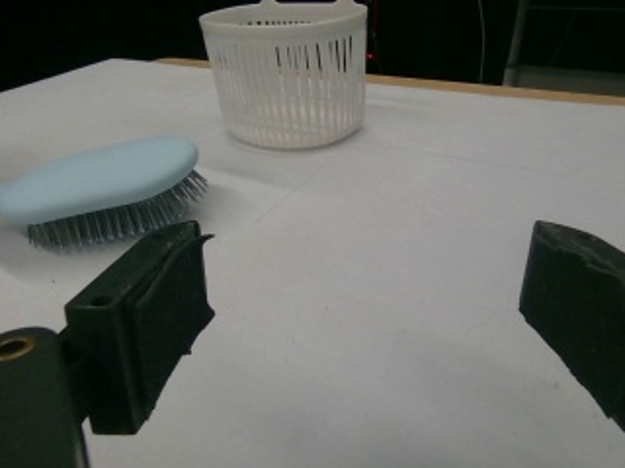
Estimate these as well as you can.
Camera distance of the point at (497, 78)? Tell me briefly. Maybe 61.3 inches.
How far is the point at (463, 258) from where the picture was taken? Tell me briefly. It's 8.5 inches away.
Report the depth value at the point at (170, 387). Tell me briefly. Its depth is about 6.7 inches.
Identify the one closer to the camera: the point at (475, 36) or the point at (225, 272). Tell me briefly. The point at (225, 272) is closer.
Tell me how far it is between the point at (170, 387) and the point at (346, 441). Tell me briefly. Approximately 2.9 inches.
